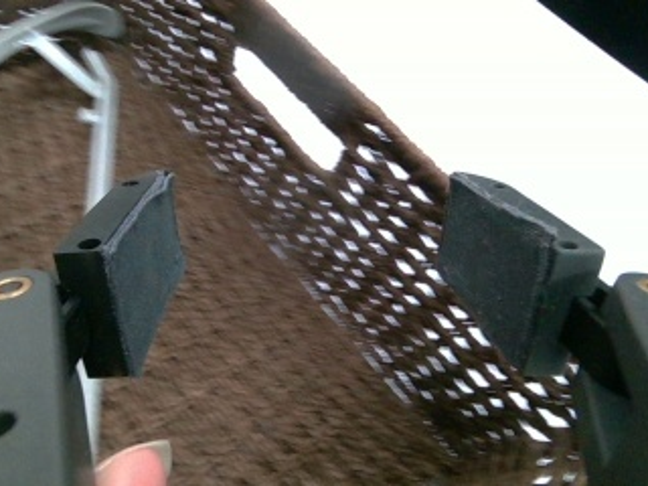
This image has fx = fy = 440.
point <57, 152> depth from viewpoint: 25 centimeters
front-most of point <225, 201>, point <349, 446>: point <349, 446>
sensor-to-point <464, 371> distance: 20 centimeters
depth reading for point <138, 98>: 29 centimeters
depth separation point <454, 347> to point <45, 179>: 4 centimeters
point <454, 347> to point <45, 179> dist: 24 centimeters
